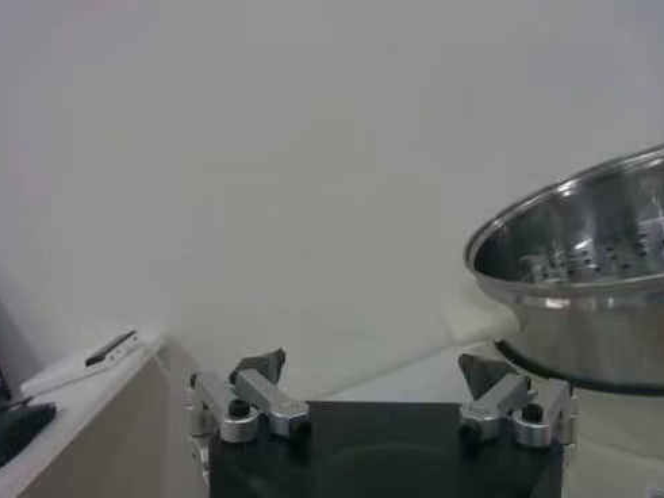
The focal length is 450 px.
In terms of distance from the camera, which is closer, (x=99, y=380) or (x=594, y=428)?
(x=594, y=428)

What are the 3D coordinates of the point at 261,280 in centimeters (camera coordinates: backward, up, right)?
(-69.6, -4.9, -10.8)

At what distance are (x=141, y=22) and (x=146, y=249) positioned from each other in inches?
12.74

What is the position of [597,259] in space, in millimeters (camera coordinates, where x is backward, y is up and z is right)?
(-422, -10, 261)

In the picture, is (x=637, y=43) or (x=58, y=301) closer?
(x=637, y=43)

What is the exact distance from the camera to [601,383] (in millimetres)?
269

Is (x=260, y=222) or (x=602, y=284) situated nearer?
(x=602, y=284)

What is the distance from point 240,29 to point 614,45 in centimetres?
49.9

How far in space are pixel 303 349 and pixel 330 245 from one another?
177mm

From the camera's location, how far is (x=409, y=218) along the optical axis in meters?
0.650

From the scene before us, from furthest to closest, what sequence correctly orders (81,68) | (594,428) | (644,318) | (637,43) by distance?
(81,68), (637,43), (594,428), (644,318)

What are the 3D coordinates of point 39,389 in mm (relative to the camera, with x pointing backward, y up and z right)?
(-670, -205, -428)

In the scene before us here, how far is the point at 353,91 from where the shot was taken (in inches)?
24.24

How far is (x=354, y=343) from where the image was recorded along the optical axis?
704 mm

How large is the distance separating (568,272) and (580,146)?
0.263 metres

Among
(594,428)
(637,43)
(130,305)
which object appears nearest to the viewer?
(594,428)

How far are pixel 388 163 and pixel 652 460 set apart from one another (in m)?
0.461

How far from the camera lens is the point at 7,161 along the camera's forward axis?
0.691 meters

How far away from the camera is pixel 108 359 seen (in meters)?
0.644

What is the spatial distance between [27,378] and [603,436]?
0.846 meters

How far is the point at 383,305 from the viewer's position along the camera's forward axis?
0.685m

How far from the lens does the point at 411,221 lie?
65.1 cm

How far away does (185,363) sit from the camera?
2.426 feet
